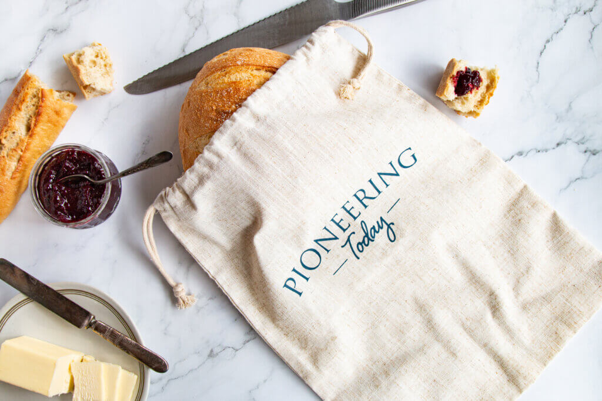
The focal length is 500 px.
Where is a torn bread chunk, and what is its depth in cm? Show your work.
Pixel: (467, 87)
Edges: (437, 88), (497, 86)
Span in pixels = sqrt((497 - 437)**2 + (88 - 86)**2) = 60 px
Physical span ~ 5.4 cm
Depth = focal length * physical span / span in pixels = 500 * 5.4 / 60 = 45.0 cm
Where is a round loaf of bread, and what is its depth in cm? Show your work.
Pixel: (222, 94)
Edges: (180, 152), (261, 49)
Span in pixels = sqrt((261 - 180)**2 + (152 - 49)**2) = 131 px
Physical span ~ 11.0 cm
Depth = focal length * physical span / span in pixels = 500 * 11.0 / 131 = 42.0 cm
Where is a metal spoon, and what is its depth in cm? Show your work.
Pixel: (129, 171)
Edges: (57, 181), (172, 157)
Span in pixels = sqrt((172 - 57)**2 + (181 - 157)**2) = 117 px
Physical span ~ 9.9 cm
Depth = focal length * physical span / span in pixels = 500 * 9.9 / 117 = 42.3 cm
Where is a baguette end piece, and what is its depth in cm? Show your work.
Pixel: (92, 70)
Edges: (82, 48), (101, 95)
Span in pixels = sqrt((101 - 82)**2 + (95 - 48)**2) = 51 px
Physical span ~ 4.8 cm
Depth = focal length * physical span / span in pixels = 500 * 4.8 / 51 = 47.1 cm
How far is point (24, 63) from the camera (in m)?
0.492
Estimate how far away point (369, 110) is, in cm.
44.2
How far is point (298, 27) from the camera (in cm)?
47.0
